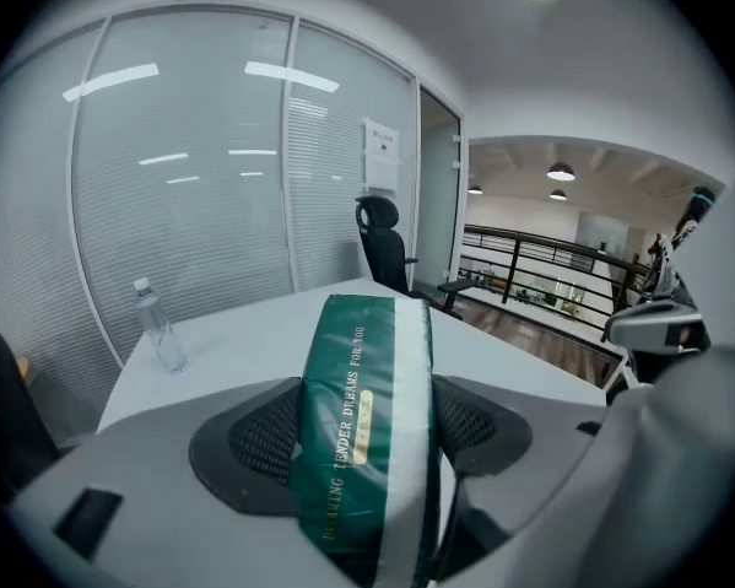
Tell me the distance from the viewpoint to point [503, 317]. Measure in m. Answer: 1.971 m.
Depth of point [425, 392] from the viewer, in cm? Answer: 7.5 cm.
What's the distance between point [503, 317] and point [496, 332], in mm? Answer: 447 mm.
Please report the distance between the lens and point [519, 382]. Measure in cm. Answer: 32.7 cm.
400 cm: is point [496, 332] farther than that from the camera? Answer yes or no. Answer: No.
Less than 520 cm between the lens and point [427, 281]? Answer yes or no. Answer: Yes.
